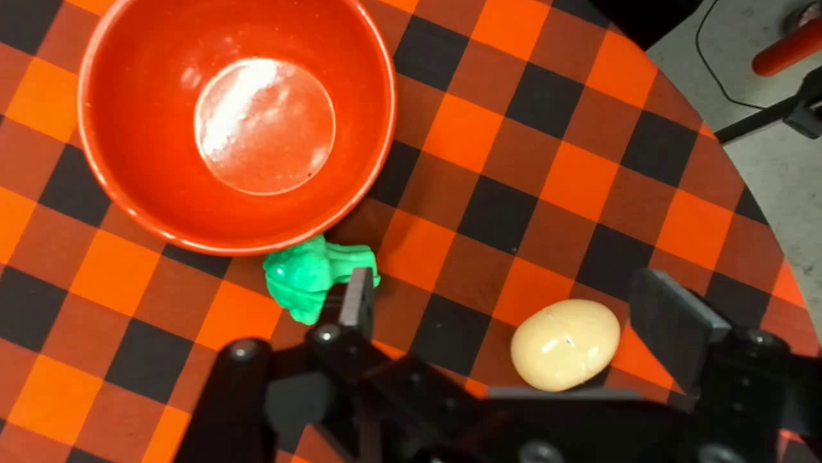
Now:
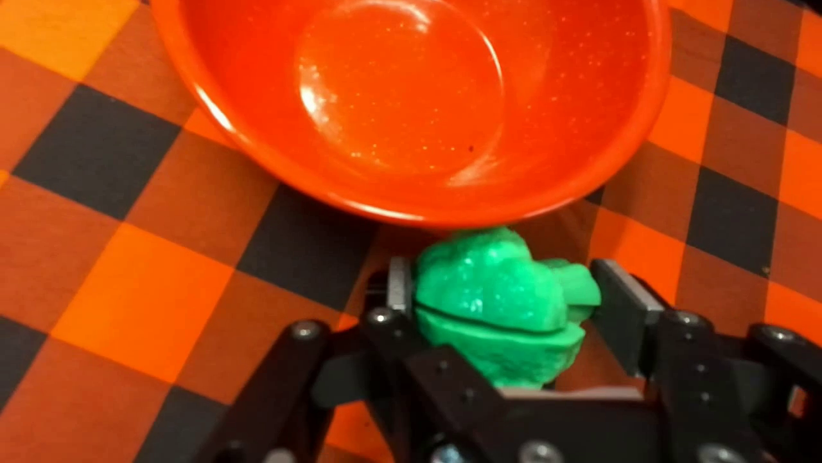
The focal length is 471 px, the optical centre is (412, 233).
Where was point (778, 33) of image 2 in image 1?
[574, 55]
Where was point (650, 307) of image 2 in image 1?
on the gripper
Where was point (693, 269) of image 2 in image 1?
[458, 252]
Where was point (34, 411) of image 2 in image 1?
[73, 331]
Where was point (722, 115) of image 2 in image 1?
[505, 134]
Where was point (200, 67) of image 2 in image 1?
[108, 173]
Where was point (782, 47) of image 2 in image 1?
[574, 69]
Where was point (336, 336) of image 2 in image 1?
on the gripper
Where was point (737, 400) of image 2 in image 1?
on the gripper
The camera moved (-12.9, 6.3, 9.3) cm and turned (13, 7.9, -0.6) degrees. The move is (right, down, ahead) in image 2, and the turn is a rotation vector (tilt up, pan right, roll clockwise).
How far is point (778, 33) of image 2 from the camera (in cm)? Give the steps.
Match in image 1: (574, 55)
Lens distortion: small
Without the rotation = (574, 55) rotated by (-13, -7.9, 0.6) degrees = (498, 175)
Shift in x = 498 − 778 = -280 px
Pixels from centre = 498 − 412 = 86 px
Depth = (focal length × move right − pixels from centre × move ahead) ÷ shift = (471 × (-12.9) − 86 × 9.3) ÷ (-280) = (-6075.9 − 799.8) ÷ (-280) = -6875.7 ÷ (-280) = 24.6 cm
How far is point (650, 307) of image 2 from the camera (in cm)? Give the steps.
Match in image 1: it moves with the camera, so can't triangulate
Estimated depth ≈ 13.1 cm
